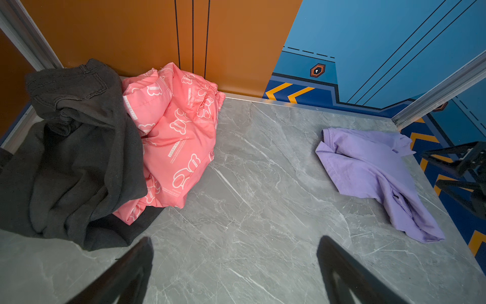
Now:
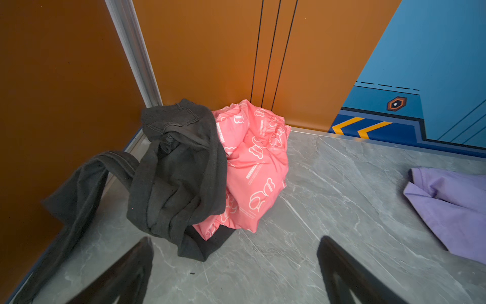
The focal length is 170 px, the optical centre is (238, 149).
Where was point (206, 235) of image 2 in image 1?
[128, 220]
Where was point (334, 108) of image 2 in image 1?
[266, 74]
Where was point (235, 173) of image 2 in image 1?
[155, 152]
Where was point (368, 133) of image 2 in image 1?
[296, 98]
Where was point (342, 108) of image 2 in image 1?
[272, 73]
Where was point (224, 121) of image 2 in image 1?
[134, 94]
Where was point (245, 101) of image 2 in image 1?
[171, 65]
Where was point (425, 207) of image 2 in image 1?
[328, 161]
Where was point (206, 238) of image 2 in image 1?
[129, 222]
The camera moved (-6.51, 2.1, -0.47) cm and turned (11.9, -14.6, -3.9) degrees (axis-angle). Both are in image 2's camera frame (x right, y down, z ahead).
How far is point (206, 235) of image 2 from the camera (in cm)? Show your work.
In image 1: (128, 220)
Lens distortion: small, but non-square pixels can throw off triangulation
Depth by eye ≈ 30.8 cm
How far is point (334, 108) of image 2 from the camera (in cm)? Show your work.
In image 1: (266, 74)
Lens distortion: small, but non-square pixels can throw off triangulation
Depth by eye ≈ 52.5 cm
